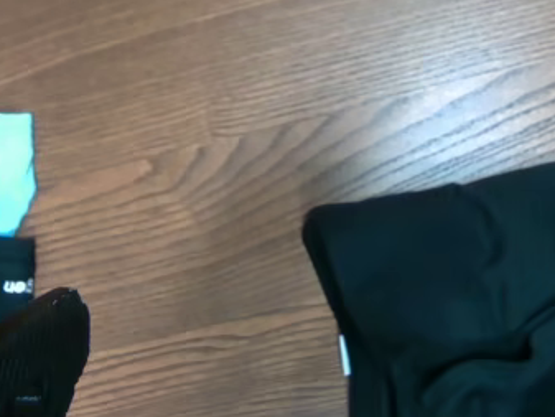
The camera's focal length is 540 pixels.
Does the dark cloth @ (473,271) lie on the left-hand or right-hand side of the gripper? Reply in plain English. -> Horizontally, the dark cloth @ (473,271) is offset from the gripper to the right.
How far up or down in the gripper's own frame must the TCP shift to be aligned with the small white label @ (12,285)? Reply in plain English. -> For the arm to point straight at the small white label @ (12,285), its up/down shift in the tool frame is 7.4 inches down.
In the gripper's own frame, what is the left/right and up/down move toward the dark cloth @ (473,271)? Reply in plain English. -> In gripper coordinates, pointing the fingers straight at the dark cloth @ (473,271) calls for a shift of 3.2 inches right and 6.1 inches down.
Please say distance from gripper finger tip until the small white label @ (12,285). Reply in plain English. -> The separation between the fingertips and the small white label @ (12,285) measures 14.4 inches.
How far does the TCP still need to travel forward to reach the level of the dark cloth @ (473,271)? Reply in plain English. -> The axial distance from the jaws to the dark cloth @ (473,271) is 7.6 inches.
